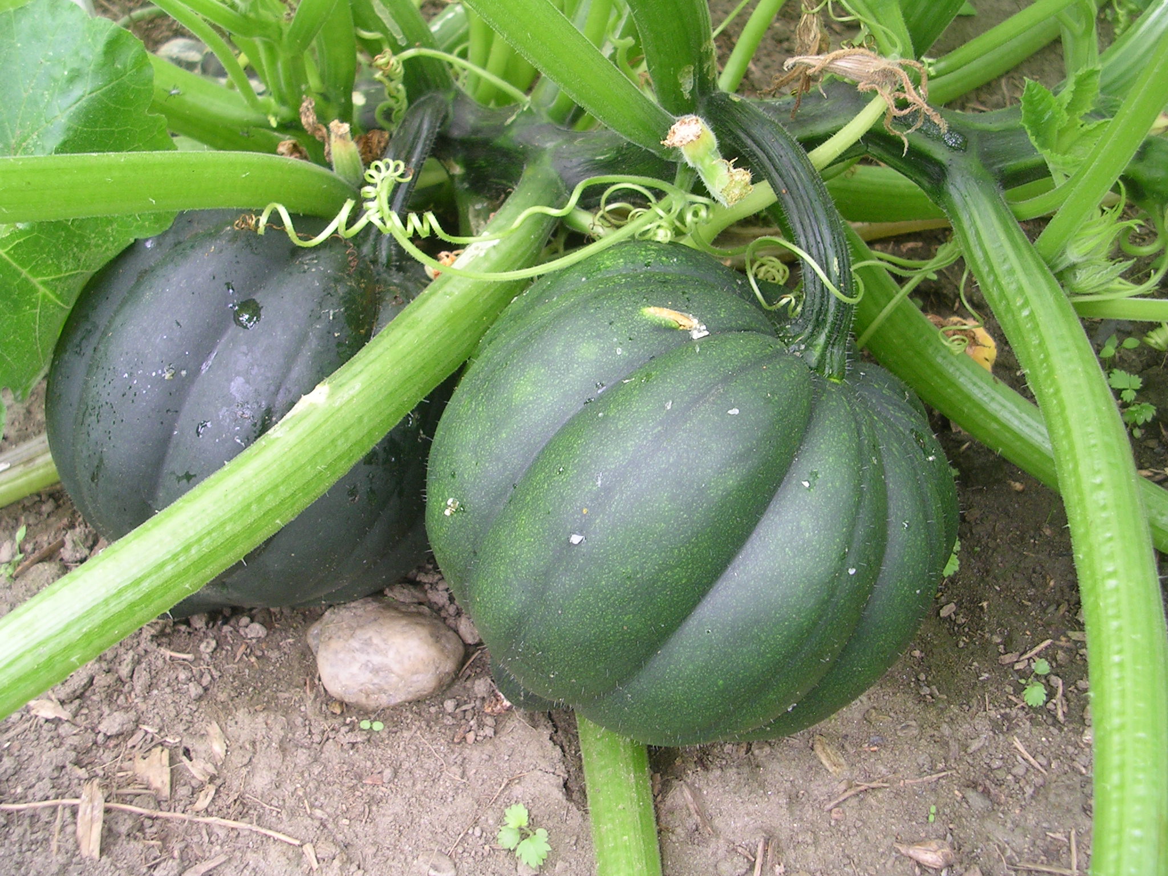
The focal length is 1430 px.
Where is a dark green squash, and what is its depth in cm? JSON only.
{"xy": [688, 489], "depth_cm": 32.2}
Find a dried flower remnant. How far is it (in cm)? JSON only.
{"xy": [877, 82], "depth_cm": 35.4}
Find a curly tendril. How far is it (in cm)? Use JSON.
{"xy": [482, 242], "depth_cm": 38.7}
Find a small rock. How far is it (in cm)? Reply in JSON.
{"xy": [383, 653], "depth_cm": 41.7}
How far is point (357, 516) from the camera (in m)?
0.396
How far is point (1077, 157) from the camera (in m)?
0.341
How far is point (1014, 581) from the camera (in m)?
0.444
